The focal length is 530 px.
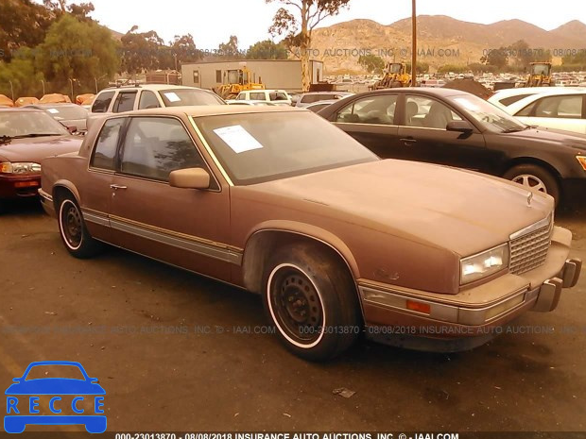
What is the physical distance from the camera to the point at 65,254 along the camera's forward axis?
5.61 m

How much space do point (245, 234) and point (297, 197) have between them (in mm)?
461

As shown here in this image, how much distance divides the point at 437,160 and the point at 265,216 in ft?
13.3

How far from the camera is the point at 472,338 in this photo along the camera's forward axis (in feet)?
9.48

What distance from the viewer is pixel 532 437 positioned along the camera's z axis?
101 inches

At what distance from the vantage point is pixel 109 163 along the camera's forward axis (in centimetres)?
469

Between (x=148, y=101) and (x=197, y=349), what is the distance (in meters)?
7.81

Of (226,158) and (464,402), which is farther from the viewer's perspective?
(226,158)

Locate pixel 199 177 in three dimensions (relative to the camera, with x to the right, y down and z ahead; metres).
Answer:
(-0.63, -0.29, 3.57)

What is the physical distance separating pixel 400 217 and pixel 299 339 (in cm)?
102

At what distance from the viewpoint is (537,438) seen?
2.57 m

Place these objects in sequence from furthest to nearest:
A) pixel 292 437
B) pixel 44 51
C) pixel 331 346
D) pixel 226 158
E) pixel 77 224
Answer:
pixel 44 51, pixel 77 224, pixel 226 158, pixel 331 346, pixel 292 437

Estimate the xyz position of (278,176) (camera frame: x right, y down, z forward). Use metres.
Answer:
(-0.10, -0.30, 3.68)

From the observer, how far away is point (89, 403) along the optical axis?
116 inches

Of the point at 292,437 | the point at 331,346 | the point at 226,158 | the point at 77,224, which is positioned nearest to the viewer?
the point at 292,437

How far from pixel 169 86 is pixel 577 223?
783 centimetres

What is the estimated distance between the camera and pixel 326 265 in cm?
308

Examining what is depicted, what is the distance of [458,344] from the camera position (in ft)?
9.42

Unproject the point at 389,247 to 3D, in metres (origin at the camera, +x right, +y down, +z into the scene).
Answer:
(0.51, 0.15, 2.81)

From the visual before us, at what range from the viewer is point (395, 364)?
3287mm

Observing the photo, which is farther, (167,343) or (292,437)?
(167,343)

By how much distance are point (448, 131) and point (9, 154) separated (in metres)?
5.76
